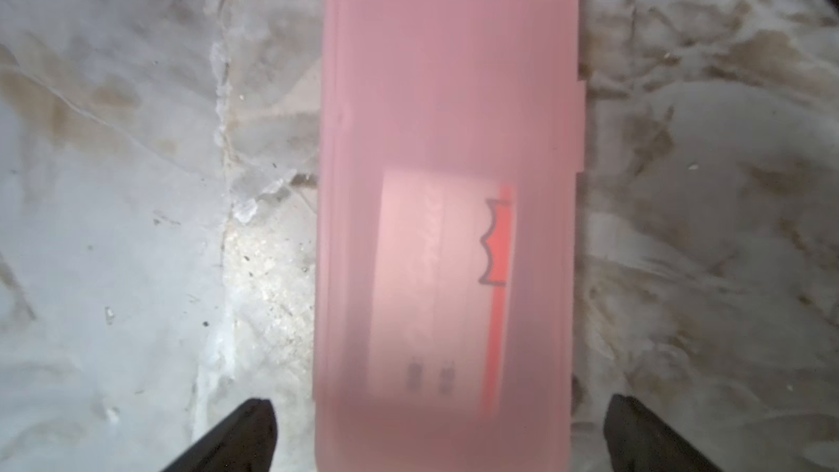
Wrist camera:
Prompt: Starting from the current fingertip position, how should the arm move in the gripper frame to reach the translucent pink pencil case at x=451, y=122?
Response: 0.002m right, 0.061m up, 0.054m forward.

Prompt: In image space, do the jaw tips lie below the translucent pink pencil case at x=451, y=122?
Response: Yes.

